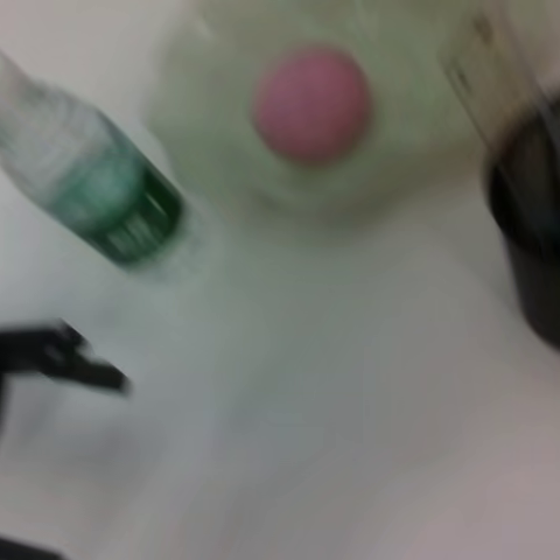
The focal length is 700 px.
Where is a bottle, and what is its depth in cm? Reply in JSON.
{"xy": [81, 163], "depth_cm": 34.0}
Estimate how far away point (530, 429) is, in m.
0.303
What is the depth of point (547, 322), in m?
0.291
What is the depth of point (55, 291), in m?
0.470
